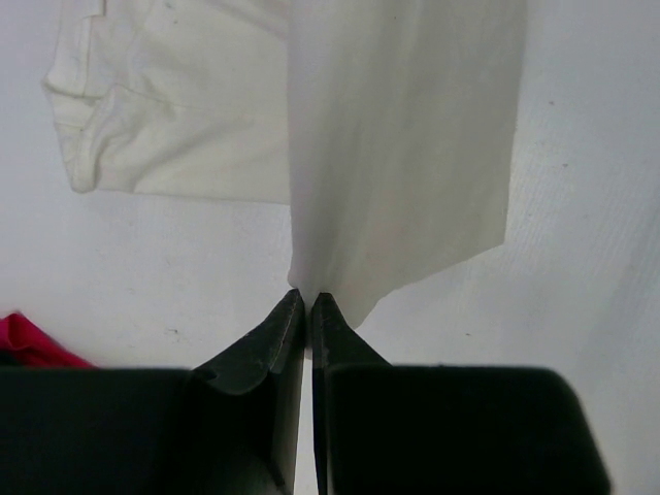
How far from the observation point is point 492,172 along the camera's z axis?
0.258 meters

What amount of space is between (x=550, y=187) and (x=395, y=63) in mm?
126

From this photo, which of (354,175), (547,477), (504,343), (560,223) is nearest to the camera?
(547,477)

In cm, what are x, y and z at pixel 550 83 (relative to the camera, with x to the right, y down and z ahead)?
(13.5, -10.3, 24.0)

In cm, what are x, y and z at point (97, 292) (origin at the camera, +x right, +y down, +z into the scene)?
(-18.7, 3.1, 32.7)

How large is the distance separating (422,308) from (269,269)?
0.379ft

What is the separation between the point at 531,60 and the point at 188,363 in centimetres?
33.0

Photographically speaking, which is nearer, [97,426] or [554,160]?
[97,426]

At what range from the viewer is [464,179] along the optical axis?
25.9cm

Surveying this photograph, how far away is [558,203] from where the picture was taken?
0.259 metres

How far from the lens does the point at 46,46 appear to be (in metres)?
0.274

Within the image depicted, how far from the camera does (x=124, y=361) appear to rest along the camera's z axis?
0.343 metres

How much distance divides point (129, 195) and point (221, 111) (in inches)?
3.79

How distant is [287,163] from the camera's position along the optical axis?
271 mm

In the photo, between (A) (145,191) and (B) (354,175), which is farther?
(A) (145,191)

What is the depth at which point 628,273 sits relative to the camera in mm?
265

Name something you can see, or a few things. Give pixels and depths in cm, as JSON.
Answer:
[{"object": "cream-white t-shirt", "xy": [402, 155], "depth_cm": 25.0}]

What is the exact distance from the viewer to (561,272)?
0.889ft
